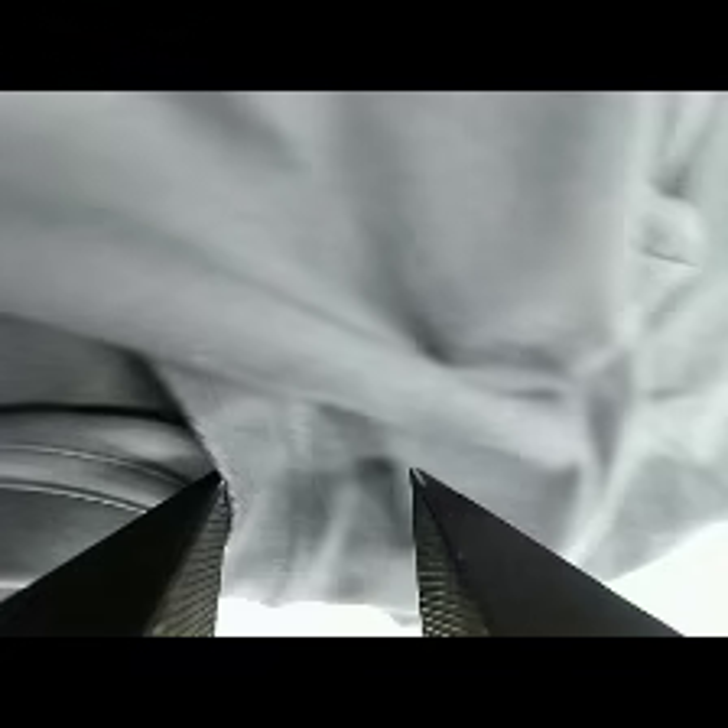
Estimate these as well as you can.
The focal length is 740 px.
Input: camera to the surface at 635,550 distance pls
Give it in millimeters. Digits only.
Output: 248
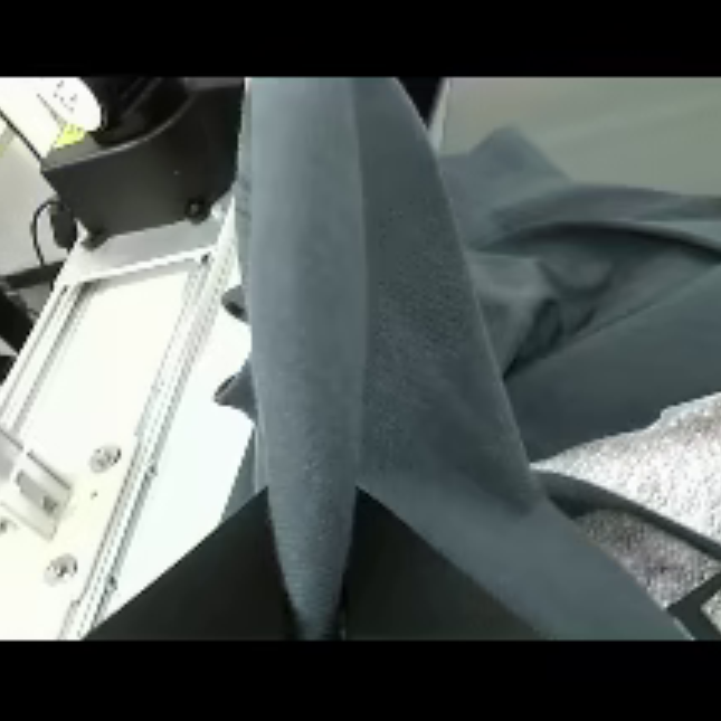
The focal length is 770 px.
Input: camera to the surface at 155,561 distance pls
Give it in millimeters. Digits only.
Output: 403
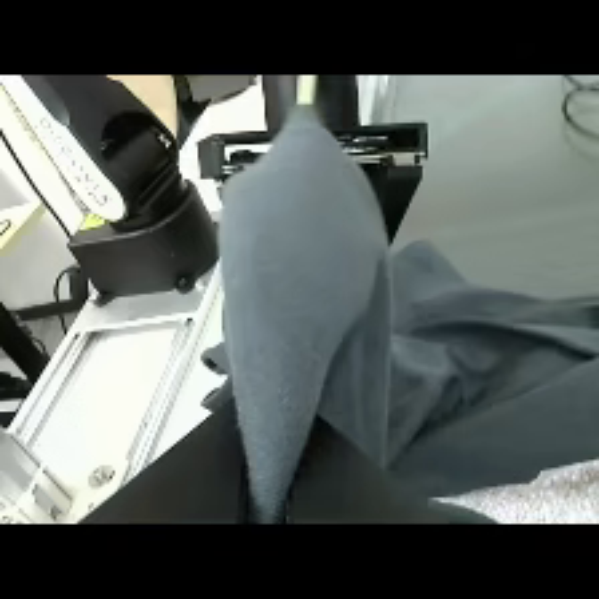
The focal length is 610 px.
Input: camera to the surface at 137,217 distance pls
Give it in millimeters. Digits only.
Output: 590
